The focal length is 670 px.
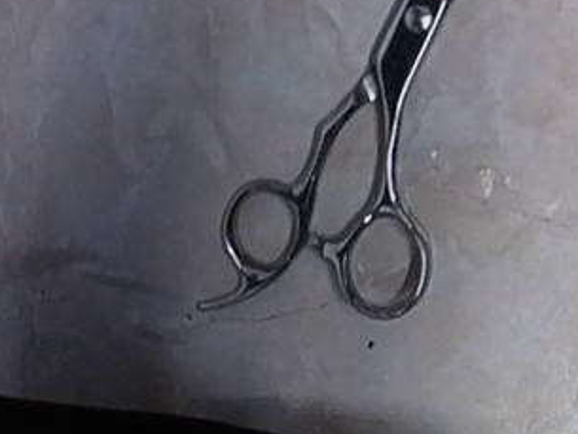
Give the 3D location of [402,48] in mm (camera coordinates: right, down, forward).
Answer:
(29, -43, 167)

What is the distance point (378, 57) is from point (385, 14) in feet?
0.038

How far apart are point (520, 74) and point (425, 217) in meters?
0.044

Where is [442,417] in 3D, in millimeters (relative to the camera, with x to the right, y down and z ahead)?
(41, 56, 175)

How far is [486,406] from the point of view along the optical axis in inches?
6.75

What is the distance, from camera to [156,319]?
19.8 centimetres

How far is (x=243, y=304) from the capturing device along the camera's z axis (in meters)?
0.188

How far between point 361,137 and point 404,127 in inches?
0.46

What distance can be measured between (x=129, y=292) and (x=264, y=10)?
92 millimetres

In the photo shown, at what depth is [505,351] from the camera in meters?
0.168

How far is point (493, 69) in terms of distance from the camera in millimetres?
161

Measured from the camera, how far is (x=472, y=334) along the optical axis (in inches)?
6.71

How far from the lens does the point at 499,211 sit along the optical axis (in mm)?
165

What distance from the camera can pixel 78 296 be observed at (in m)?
0.205

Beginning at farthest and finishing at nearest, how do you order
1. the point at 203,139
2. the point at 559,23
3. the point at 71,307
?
1. the point at 71,307
2. the point at 203,139
3. the point at 559,23

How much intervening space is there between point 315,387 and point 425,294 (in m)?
0.042

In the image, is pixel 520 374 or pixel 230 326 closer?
pixel 520 374

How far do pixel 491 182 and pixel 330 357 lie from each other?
0.065 metres

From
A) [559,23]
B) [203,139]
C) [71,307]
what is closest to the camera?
[559,23]

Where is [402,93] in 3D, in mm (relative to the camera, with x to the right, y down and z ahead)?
(29, -32, 169)

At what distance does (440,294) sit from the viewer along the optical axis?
0.172 meters

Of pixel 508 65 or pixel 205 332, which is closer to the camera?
pixel 508 65

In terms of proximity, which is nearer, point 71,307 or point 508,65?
point 508,65
